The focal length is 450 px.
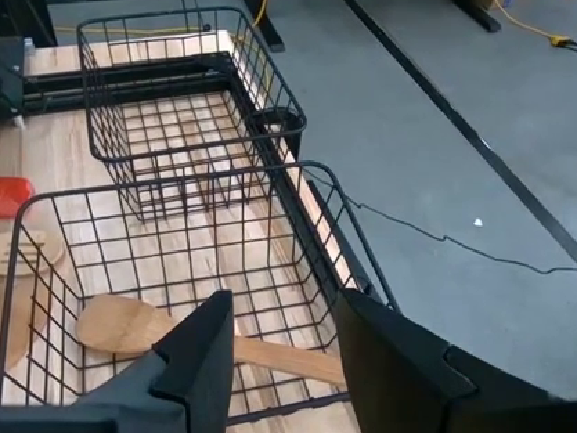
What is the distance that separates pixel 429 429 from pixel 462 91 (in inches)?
104.43

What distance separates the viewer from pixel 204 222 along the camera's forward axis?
528 mm

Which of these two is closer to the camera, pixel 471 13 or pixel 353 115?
pixel 353 115

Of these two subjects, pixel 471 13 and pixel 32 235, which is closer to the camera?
pixel 32 235

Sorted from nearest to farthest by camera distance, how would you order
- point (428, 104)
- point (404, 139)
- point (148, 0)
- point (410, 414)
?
point (410, 414)
point (404, 139)
point (428, 104)
point (148, 0)

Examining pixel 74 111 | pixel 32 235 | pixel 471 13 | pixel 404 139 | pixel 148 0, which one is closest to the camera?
pixel 32 235

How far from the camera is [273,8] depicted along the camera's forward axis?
2888 millimetres

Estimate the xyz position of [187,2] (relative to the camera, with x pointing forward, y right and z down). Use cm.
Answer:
(273.9, -63.0, -132.9)

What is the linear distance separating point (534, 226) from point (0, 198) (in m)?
1.876

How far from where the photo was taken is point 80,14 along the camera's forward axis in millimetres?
2511

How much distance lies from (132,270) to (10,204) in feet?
0.565

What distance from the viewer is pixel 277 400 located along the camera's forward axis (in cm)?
40.2

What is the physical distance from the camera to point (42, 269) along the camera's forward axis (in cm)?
45.5

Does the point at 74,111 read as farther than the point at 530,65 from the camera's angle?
No

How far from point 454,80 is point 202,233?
237.1 cm

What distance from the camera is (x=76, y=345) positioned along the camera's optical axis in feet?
1.334

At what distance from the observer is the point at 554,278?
5.476 ft

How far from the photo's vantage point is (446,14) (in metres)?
3.072

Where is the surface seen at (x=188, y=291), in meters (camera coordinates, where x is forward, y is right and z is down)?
(0.465, -0.106, 0.079)

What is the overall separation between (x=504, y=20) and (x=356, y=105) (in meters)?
1.579

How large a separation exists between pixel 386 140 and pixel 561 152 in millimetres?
834

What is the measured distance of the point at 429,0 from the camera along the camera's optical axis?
320.2 centimetres

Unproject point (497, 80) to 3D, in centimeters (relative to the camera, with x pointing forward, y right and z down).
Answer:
(257.8, 114.4, -74.7)
